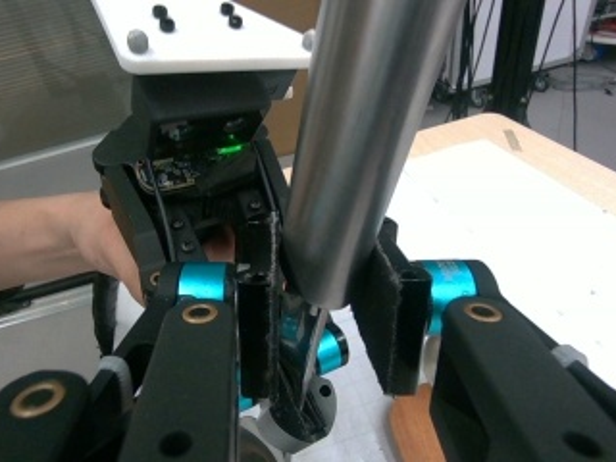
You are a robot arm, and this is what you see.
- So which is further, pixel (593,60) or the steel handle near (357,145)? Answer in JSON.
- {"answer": "pixel (593,60)"}
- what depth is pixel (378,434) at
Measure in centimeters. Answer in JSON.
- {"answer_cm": 29.3}
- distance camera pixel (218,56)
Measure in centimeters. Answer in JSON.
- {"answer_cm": 11.7}
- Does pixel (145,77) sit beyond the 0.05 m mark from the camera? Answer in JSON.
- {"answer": true}
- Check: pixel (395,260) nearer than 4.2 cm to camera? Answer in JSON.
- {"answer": false}
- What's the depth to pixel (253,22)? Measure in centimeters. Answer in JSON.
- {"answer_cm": 13.0}
